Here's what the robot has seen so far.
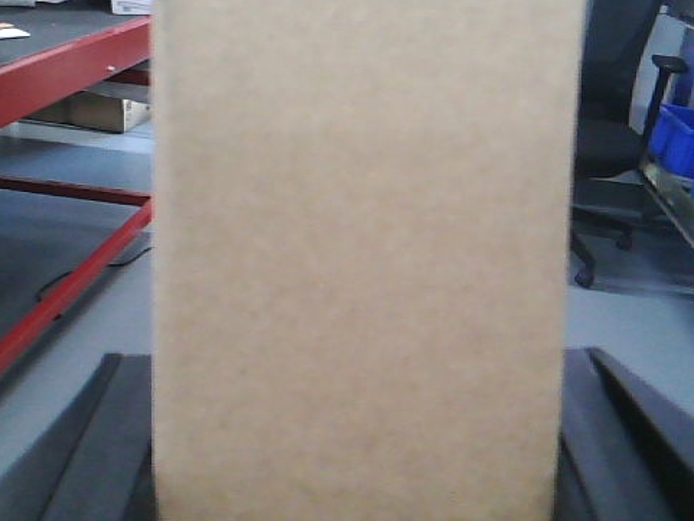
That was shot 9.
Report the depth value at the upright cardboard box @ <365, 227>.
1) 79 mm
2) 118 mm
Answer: 1
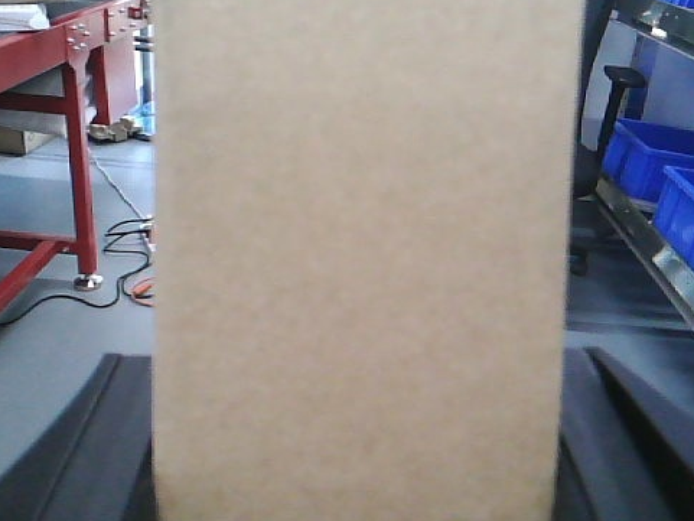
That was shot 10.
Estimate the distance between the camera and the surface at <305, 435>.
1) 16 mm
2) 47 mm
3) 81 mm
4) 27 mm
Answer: 3
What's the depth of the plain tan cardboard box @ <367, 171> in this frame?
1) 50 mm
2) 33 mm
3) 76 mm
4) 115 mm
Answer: 3
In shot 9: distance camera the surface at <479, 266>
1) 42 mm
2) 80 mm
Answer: 2
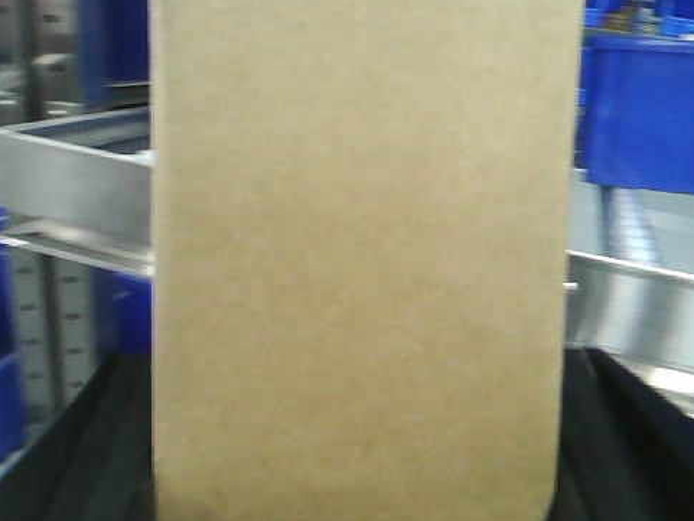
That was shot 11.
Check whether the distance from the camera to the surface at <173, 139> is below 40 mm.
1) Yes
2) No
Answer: 2
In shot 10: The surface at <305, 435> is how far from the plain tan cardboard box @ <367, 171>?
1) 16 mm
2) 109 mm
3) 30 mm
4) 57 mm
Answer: 3
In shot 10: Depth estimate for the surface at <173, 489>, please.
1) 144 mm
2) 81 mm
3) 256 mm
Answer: 2
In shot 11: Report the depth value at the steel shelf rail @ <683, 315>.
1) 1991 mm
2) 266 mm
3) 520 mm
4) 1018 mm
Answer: 3
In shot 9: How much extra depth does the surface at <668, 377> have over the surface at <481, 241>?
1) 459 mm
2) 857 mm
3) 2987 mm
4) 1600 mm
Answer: 4
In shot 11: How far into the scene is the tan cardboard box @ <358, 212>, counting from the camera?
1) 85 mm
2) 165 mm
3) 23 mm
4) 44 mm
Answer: 1
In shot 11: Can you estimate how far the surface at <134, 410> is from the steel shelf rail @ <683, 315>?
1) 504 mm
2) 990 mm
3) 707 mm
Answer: 1
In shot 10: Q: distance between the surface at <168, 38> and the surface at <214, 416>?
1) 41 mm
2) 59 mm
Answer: 1
